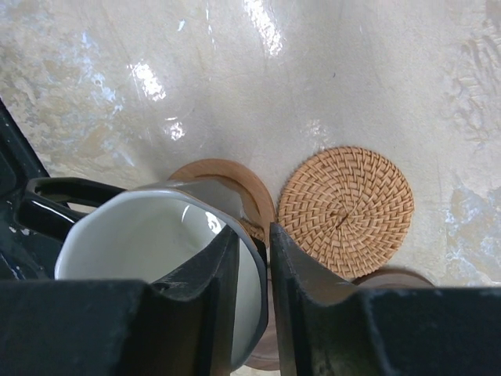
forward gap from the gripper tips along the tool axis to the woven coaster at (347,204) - 5.5 centimetres
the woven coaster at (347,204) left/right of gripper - right
